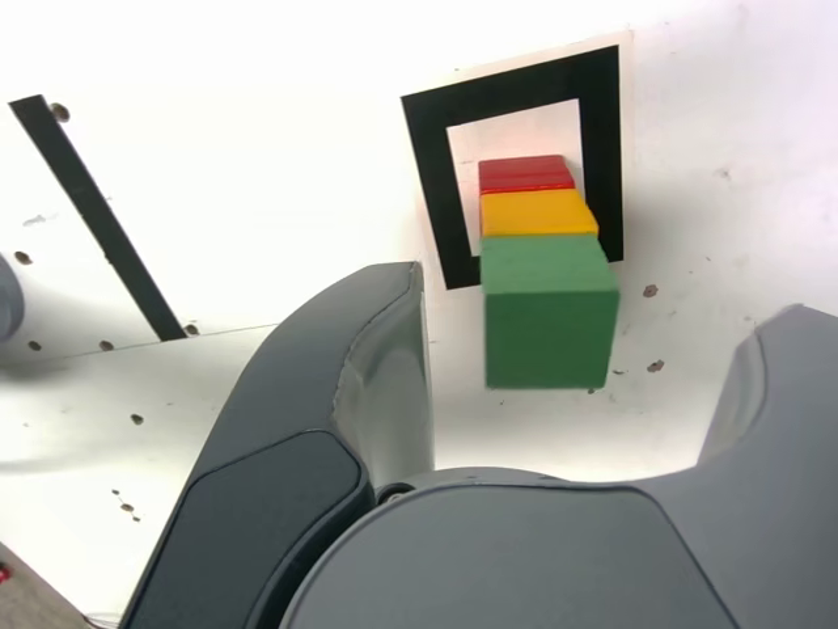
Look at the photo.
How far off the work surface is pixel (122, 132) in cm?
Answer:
0.0 cm
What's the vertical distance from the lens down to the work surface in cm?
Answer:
25.2 cm
